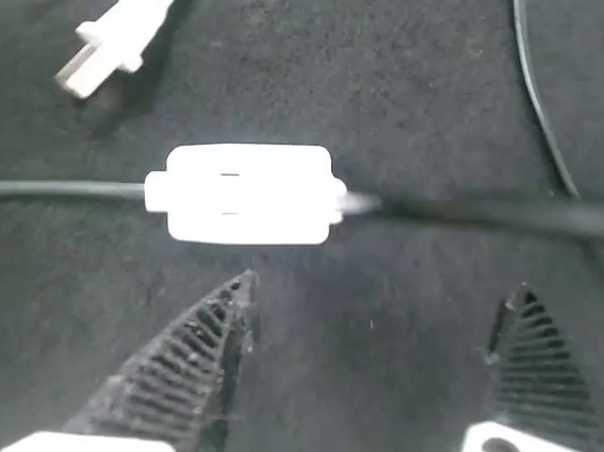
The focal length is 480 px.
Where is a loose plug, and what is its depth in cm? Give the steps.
Pixel: (117, 32)
Endpoints: (108, 10), (142, 57)
Apparent size = √((142 - 108)² + (57 - 10)²) = 58 px
True size ≈ 1.6 cm
Distance = focal length × true size / apparent size = 480 × 1.6 / 58 = 13.2 cm
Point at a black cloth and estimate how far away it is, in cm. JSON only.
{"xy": [394, 85], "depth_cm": 16.6}
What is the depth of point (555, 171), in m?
0.177
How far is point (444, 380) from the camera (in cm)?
18.1
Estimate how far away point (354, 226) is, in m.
0.170
